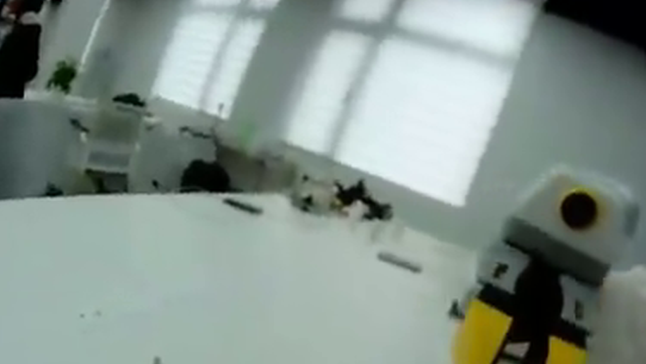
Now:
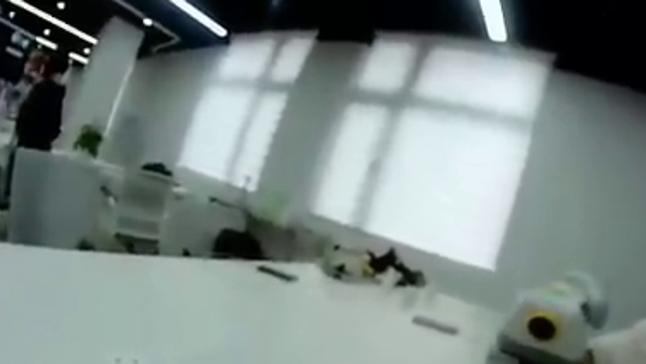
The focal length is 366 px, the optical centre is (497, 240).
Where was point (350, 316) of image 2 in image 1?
[316, 252]
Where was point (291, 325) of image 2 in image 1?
[257, 263]
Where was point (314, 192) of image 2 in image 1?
[286, 120]
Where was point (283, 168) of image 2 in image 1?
[257, 96]
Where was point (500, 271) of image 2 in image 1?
[469, 207]
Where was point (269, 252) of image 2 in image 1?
[238, 183]
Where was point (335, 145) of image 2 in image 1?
[311, 73]
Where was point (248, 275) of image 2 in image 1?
[217, 209]
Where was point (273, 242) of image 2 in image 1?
[241, 172]
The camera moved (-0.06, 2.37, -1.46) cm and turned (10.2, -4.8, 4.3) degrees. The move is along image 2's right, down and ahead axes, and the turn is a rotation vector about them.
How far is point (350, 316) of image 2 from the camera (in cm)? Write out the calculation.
Same point in image 1: (316, 252)
Lens distortion: too large to triangulate
Depth by eye: about 110.7 cm
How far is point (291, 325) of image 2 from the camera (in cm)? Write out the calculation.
Same point in image 1: (257, 263)
Lens distortion: too large to triangulate
Depth by eye: about 81.9 cm
